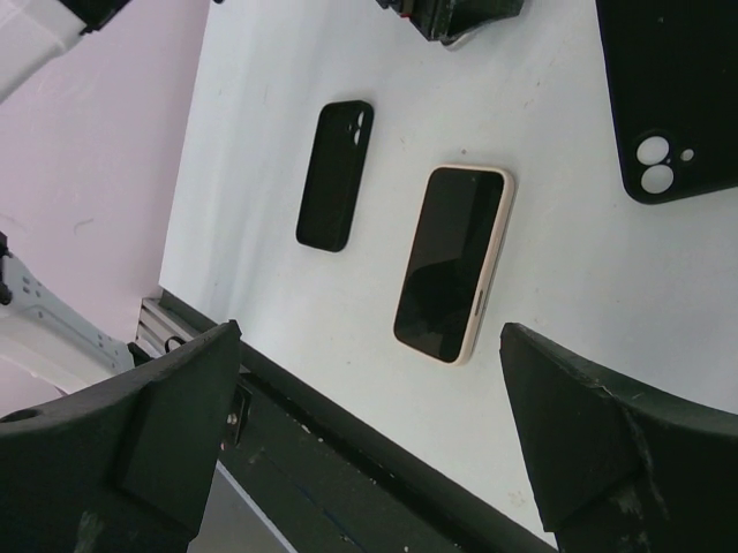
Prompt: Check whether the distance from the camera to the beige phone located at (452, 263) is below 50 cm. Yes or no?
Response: yes

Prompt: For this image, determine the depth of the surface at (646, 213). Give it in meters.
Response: 0.262 m

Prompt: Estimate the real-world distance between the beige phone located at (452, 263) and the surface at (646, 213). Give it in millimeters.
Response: 132 mm

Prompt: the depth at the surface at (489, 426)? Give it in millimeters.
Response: 322 mm

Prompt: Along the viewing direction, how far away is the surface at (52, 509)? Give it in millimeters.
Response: 64 mm

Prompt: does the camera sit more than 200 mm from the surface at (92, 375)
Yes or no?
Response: yes

